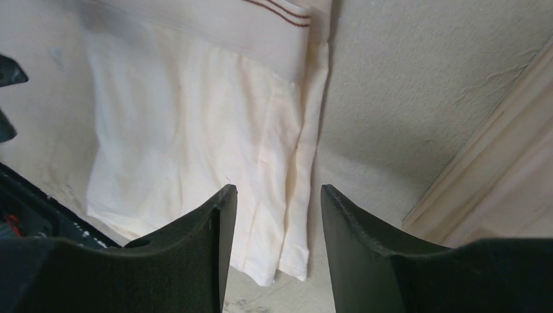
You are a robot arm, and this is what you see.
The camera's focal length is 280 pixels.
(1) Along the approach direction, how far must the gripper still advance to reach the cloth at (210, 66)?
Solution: 7.6 centimeters
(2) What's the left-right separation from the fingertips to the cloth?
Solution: left by 4.3 centimeters
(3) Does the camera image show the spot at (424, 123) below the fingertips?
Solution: no
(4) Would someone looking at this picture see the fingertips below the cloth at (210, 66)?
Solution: yes
